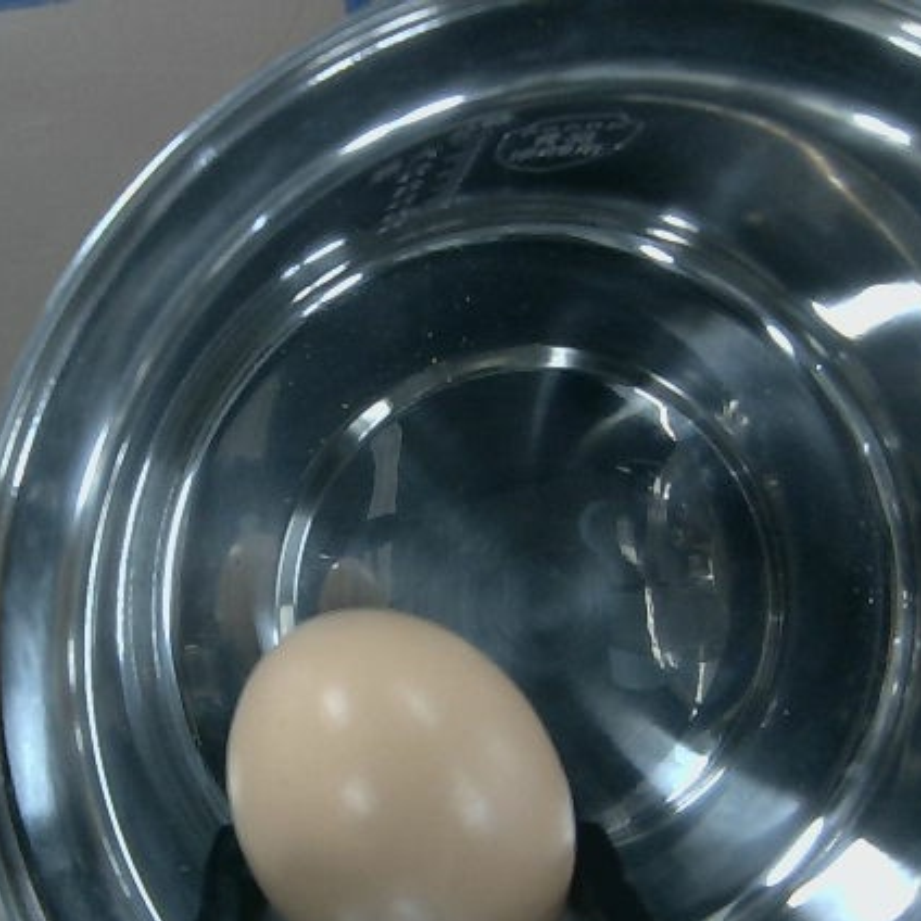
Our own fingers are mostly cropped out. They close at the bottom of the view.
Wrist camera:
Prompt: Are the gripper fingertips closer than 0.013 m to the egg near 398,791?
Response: Nope

